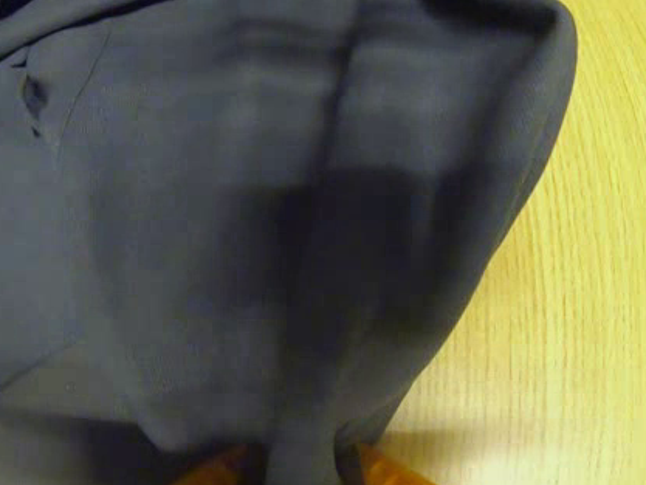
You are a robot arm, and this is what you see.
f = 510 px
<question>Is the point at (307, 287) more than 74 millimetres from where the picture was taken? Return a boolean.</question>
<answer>true</answer>
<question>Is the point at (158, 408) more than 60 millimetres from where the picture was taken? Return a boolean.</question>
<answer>true</answer>
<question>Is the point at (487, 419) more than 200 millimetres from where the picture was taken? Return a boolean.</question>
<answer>false</answer>
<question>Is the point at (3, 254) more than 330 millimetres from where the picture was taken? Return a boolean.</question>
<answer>false</answer>
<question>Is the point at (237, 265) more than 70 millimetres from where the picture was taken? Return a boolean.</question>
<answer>true</answer>
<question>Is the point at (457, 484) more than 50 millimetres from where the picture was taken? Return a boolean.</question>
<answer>true</answer>
